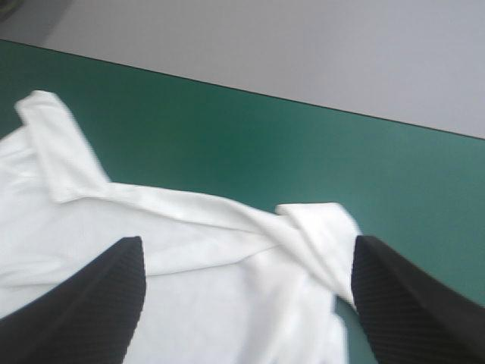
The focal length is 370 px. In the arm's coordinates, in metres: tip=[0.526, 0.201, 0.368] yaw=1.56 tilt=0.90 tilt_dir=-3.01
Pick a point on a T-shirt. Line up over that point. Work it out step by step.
T-shirt: pixel (245, 280)
Going straight down, the gripper lands at: (289, 341)
Gap right in the image: about -0.043 m
Gap up in the image: about 0.057 m
Image right, in the arm's axes = (cos(yaw), sin(yaw)) = (cos(1.56), sin(1.56)) = (0.011, 1.000)
Image up, in the arm's axes = (-sin(yaw), cos(yaw)) = (-1.000, 0.011)
Move = gap right * image right + gap up * image up = -0.043 * (0.011, 1.000) + 0.057 * (-1.000, 0.011) = (-0.057, -0.042) m
Target = tip + move = (0.526, 0.201) + (-0.057, -0.042) = (0.469, 0.159) m
Length of the move = sqrt((-0.057)^2 + (-0.042)^2) = 0.071 m
Lined up already (within 0.02 m)? 0.071 >= 0.02, so no
